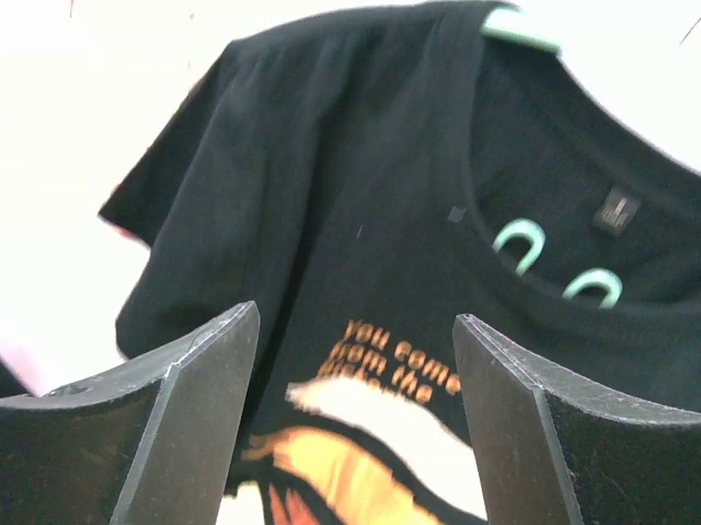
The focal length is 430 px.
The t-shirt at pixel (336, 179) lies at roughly 0.231 m from the camera.
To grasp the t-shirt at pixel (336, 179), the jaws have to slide left.
